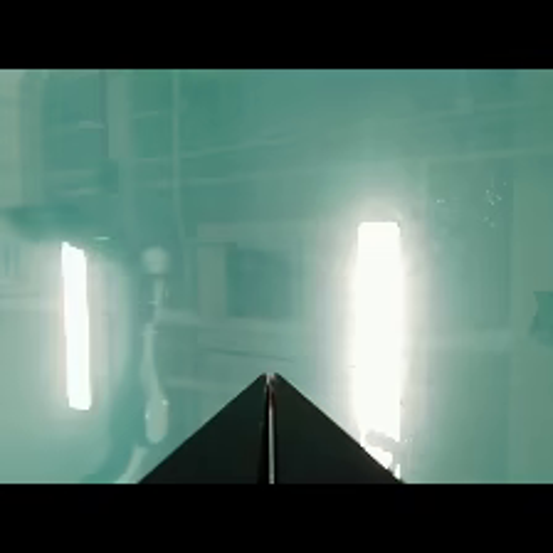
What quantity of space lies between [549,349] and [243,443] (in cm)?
27.8

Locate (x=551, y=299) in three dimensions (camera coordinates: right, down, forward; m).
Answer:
(0.181, -0.004, 0.330)

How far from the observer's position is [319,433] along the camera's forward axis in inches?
4.86

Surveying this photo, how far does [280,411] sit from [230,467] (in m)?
0.03

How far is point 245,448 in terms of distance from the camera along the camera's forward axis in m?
0.12

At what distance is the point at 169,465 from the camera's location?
111mm

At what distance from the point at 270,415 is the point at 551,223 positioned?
0.856ft

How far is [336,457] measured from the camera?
0.11m

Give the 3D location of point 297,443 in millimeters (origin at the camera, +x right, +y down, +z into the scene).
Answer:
(12, 29, 119)

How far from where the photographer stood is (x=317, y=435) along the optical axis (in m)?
0.12

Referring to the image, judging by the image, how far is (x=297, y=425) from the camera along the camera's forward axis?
5.03 inches

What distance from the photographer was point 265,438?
141 mm

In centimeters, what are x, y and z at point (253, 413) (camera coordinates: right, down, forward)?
(0.3, 2.6, 13.6)

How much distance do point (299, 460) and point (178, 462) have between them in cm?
2.4

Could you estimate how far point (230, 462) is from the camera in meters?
0.11

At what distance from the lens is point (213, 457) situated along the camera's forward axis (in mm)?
112
